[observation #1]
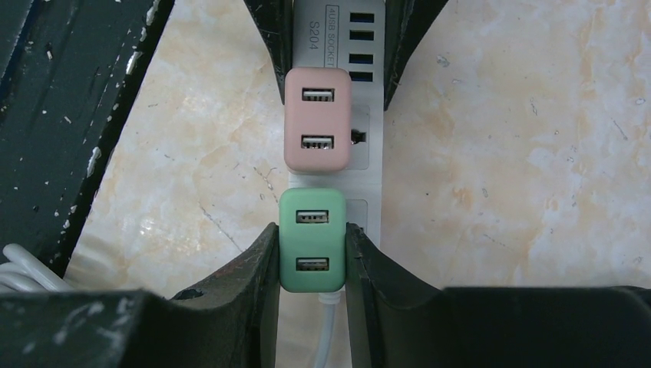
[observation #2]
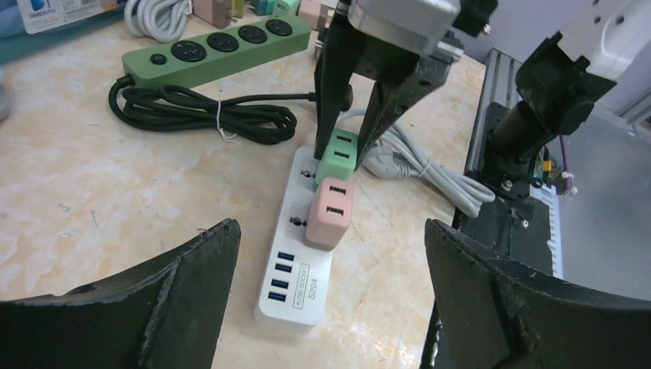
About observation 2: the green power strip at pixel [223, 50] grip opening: 2.0 inches
